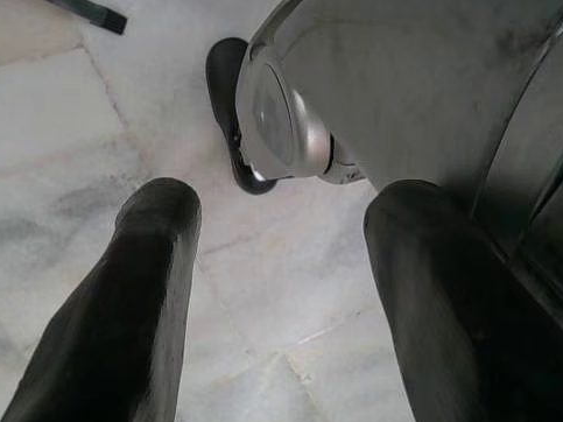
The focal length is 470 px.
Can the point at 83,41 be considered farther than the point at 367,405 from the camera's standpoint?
No

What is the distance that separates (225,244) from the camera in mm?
598

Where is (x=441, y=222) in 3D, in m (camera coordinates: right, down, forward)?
(0.028, 0.002, 0.085)

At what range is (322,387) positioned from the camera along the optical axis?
68.7 cm

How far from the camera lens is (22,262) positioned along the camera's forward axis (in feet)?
1.819

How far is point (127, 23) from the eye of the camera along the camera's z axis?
49.6 cm

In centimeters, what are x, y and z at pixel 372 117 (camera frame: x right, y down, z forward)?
(2.5, -2.6, 13.1)

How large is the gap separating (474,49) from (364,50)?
0.151ft

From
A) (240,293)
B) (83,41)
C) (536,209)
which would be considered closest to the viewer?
(536,209)

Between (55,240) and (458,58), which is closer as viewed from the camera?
(458,58)

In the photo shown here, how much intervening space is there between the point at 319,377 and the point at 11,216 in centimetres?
46.7

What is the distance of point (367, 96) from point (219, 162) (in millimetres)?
445

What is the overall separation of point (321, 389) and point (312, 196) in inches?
11.46

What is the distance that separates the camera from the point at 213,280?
610mm

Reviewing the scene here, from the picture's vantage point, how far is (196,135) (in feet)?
1.801

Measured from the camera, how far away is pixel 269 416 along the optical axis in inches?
26.99

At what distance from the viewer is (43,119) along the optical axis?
51.0 centimetres

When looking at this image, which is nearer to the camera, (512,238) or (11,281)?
(512,238)

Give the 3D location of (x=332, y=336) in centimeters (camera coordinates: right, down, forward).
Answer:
(7.1, 17.5, 66.5)

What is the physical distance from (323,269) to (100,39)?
0.397 m

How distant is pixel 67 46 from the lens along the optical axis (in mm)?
491

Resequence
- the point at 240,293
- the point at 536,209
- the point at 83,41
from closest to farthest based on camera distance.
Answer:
1. the point at 536,209
2. the point at 83,41
3. the point at 240,293

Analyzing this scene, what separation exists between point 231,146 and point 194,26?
14.2 centimetres
